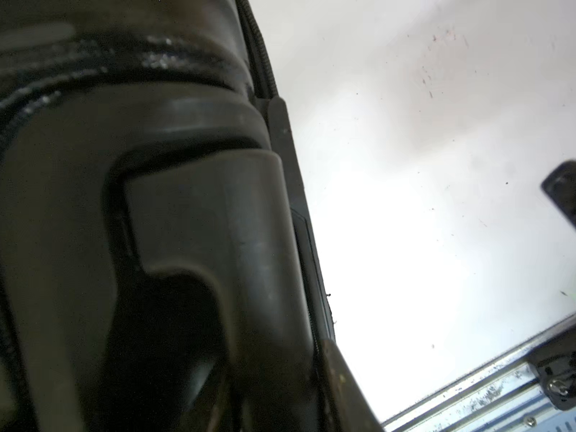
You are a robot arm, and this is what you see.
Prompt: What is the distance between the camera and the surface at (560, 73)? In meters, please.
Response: Maybe 0.226 m.

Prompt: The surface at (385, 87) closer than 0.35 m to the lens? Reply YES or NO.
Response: YES

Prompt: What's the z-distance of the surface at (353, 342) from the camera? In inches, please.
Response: Maybe 10.5 in.

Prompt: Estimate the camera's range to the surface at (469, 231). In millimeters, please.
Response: Estimated at 248 mm.

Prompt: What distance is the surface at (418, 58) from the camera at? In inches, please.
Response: Depth: 8.7 in.

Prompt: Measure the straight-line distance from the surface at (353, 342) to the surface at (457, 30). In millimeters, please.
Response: 299 mm or so.

